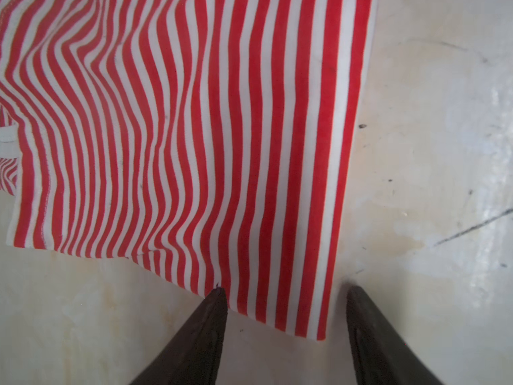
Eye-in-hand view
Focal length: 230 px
<question>Compute the up-down displacement of the cloth at (178, 95) from the gripper's pointing axis in the gripper frame. A rough figure will do.</question>
<answer>7 cm up</answer>
<question>sideways move needed to align with the cloth at (178, 95)? A rough figure will do.</question>
<answer>5 cm left</answer>
<question>What forward advance puts the fingertips level with the cloth at (178, 95)? A rough figure will do.</question>
<answer>5 cm</answer>
